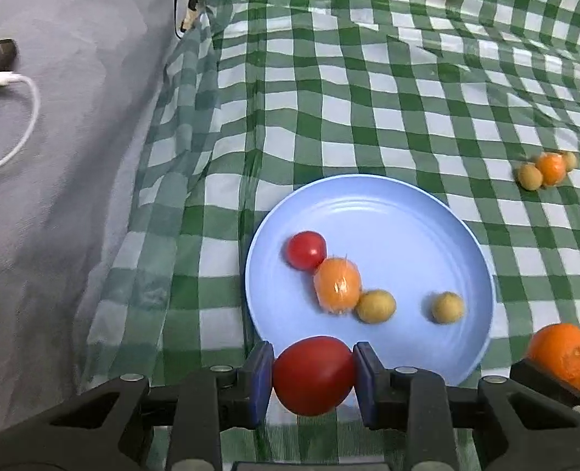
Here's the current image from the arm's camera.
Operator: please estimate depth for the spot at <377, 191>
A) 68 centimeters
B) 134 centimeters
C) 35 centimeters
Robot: C
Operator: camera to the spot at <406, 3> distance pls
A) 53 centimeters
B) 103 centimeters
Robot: A
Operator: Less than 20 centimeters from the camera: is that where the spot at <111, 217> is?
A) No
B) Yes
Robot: A
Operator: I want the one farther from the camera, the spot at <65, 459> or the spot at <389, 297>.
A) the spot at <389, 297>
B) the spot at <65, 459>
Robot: A
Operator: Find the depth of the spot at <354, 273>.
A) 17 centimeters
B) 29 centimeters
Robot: B
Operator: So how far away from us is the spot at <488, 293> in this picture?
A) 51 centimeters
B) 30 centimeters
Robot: B
